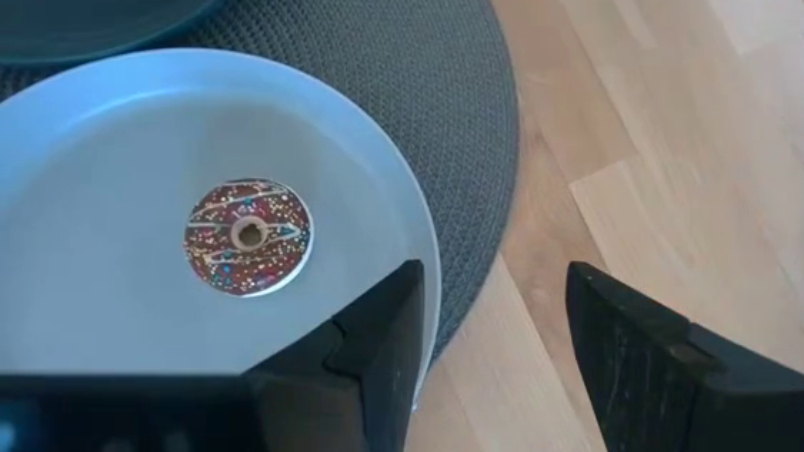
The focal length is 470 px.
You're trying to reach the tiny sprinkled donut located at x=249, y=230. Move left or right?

left

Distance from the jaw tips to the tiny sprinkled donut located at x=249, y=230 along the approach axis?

roughly 7.4 cm

